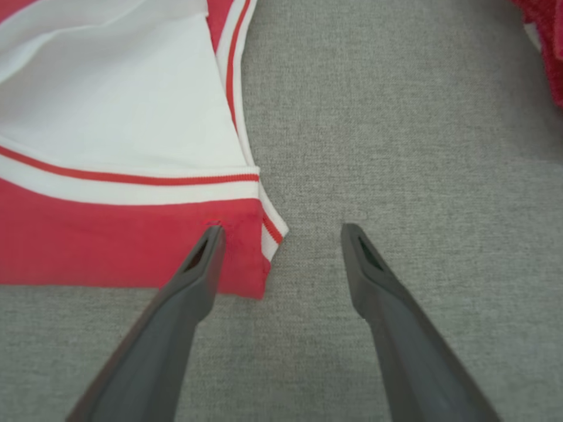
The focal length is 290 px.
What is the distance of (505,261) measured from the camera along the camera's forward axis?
0.416 feet

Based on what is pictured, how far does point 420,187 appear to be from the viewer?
5.27 inches

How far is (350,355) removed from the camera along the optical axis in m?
0.116

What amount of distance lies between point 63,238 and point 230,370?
91 mm

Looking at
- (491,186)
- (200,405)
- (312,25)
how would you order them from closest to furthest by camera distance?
(200,405), (491,186), (312,25)

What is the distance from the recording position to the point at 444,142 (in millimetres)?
141

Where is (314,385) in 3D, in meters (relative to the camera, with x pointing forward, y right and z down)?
(0.113, 0.013, 0.068)

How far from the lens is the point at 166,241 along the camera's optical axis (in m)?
0.121

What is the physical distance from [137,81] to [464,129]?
0.539ft

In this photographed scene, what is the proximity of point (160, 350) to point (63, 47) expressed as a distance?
0.515ft

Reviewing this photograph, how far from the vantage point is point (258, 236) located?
0.122 metres

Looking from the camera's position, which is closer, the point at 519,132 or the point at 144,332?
the point at 144,332

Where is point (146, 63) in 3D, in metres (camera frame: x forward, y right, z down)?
(0.144, -0.069, -0.076)

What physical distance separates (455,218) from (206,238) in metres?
0.108

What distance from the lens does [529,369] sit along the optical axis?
117 mm

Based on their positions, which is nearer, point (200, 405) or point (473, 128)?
point (200, 405)

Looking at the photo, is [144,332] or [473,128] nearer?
[144,332]

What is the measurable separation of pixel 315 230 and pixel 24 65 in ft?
0.531

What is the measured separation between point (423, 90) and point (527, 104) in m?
0.055

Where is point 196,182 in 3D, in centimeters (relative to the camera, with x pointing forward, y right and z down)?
(12.6, -3.8, -1.3)

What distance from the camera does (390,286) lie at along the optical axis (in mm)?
78

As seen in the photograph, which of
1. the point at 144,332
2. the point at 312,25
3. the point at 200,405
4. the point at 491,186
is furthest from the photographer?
the point at 312,25

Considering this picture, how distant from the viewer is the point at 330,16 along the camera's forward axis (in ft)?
0.537
